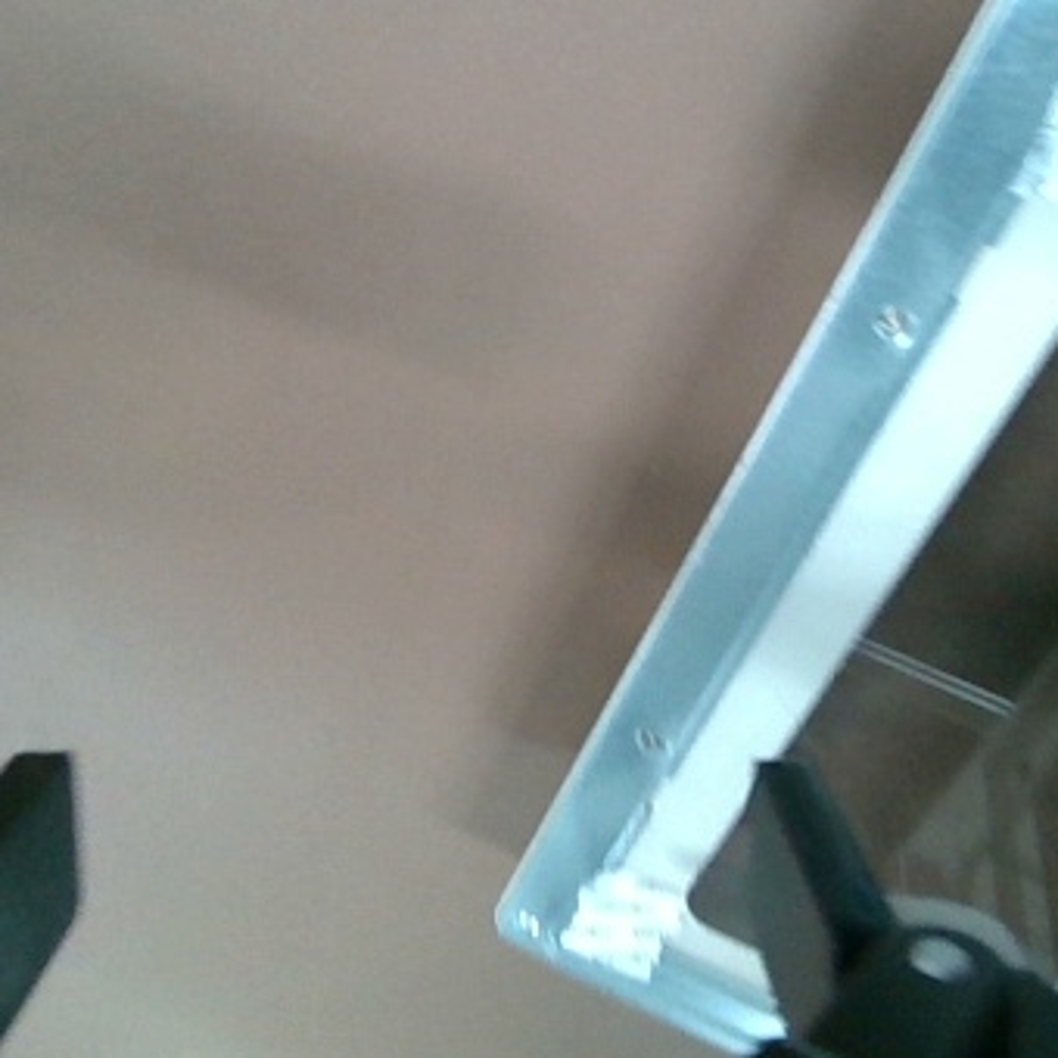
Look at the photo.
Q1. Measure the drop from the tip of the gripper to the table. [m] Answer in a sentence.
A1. The tips are 0.145 metres up.

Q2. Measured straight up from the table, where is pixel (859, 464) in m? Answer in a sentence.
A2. It's 0.033 metres up.

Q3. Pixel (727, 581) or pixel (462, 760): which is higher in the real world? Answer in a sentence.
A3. Pixel (727, 581) is higher.

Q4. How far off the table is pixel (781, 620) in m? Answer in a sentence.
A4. Its height is 0.034 metres.

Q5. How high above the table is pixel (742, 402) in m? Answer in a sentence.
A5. It's 0.000 metres up.

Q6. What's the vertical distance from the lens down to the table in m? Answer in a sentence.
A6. The camera is at 0.258 metres.

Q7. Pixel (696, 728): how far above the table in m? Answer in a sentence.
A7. Its height is 0.035 metres.

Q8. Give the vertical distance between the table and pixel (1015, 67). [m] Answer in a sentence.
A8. It's 0.035 metres up.

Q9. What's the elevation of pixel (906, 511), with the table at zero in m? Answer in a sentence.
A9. It's 0.034 metres up.

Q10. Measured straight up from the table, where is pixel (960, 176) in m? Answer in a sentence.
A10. Its height is 0.034 metres.

